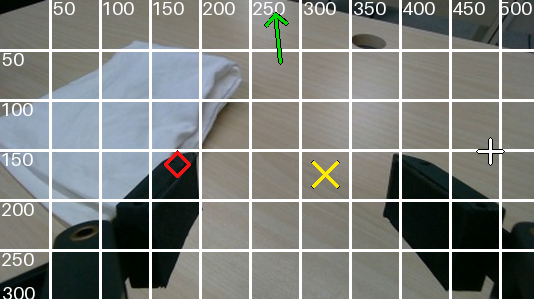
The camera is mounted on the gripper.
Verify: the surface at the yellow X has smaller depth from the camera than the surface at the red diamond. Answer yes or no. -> no
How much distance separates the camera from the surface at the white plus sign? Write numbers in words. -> ten inches
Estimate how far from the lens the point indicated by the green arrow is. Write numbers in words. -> eighteen inches
